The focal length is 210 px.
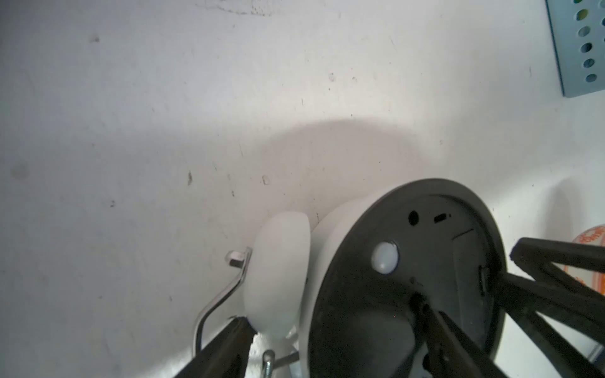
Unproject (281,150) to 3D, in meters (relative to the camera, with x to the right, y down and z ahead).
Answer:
(-0.016, -0.023, 0.121)

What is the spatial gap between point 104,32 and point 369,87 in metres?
0.140

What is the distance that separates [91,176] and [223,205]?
0.054 m

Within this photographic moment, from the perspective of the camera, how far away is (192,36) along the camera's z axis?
0.104m

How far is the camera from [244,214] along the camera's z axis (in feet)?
0.374

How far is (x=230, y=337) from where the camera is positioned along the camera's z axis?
7.5cm

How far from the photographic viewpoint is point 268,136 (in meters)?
0.118

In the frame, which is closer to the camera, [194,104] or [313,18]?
[194,104]

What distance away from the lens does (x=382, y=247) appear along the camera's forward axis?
9.3cm

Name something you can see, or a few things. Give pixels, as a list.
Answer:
- bell (278, 272)

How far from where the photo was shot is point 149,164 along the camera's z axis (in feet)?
0.319

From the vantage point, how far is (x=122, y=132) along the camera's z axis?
0.093m

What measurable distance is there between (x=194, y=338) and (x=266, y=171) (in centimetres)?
8.6

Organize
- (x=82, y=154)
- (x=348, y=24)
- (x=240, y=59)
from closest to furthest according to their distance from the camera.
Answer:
(x=82, y=154)
(x=240, y=59)
(x=348, y=24)

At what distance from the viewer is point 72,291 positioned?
0.288ft

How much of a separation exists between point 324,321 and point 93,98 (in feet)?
0.427

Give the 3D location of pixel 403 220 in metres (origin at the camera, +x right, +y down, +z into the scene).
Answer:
(0.043, 0.011, 0.097)

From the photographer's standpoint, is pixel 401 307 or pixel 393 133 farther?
pixel 393 133
